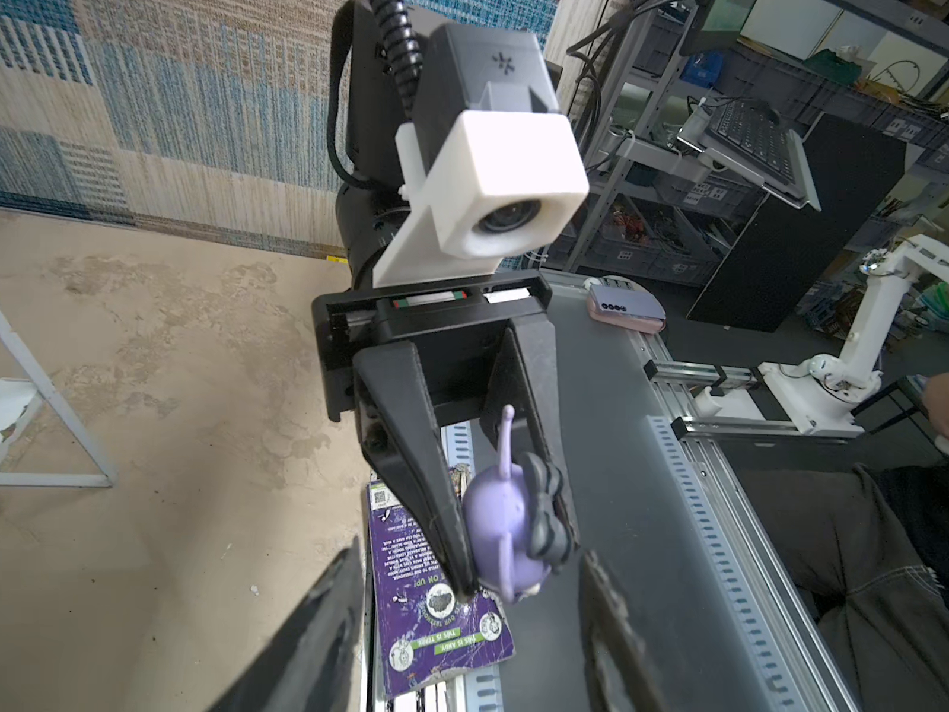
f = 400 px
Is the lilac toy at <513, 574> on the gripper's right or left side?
Should be right.
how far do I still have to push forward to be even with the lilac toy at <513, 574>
Approximately 1.3 centimeters.
